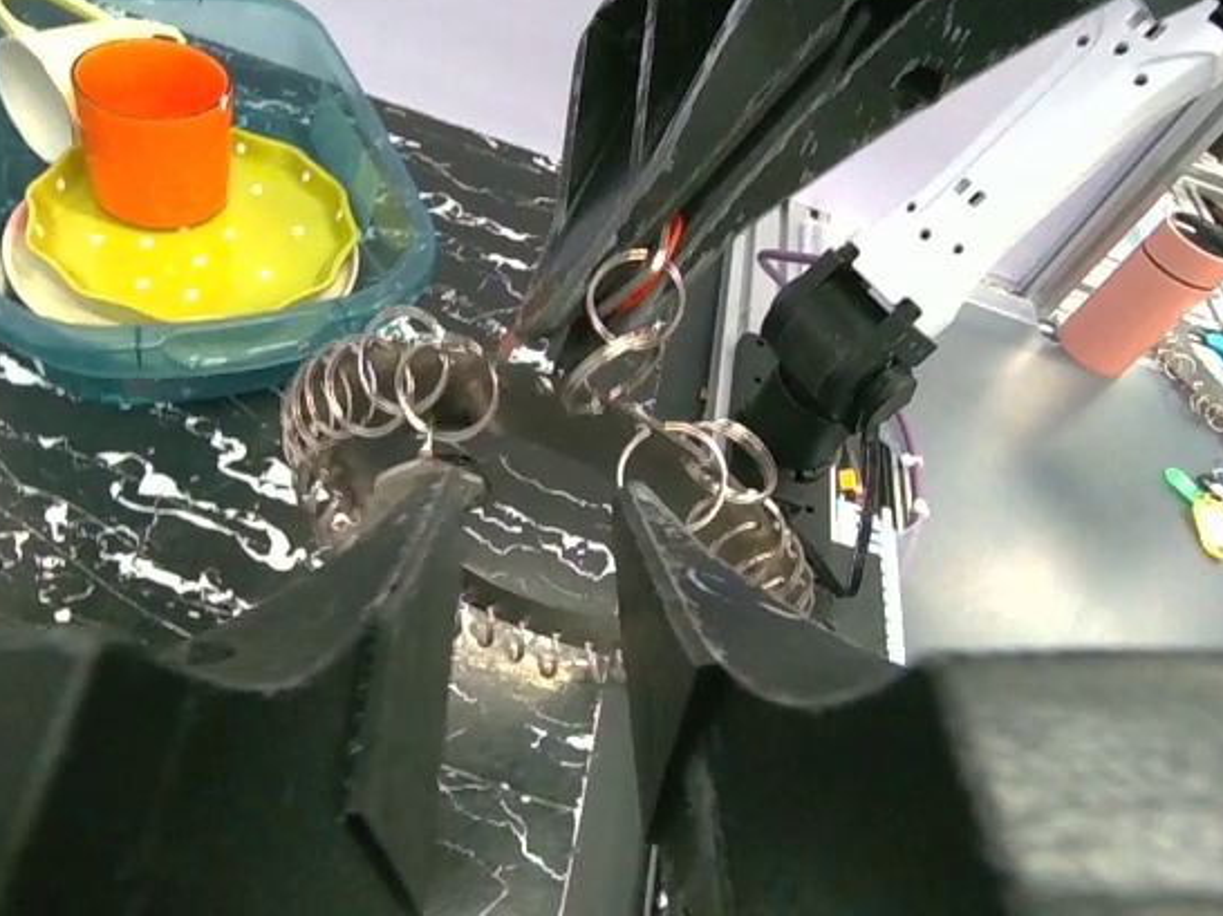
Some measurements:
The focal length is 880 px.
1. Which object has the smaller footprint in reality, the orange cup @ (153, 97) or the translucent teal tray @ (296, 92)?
the orange cup
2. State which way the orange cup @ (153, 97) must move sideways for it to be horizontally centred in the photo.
right
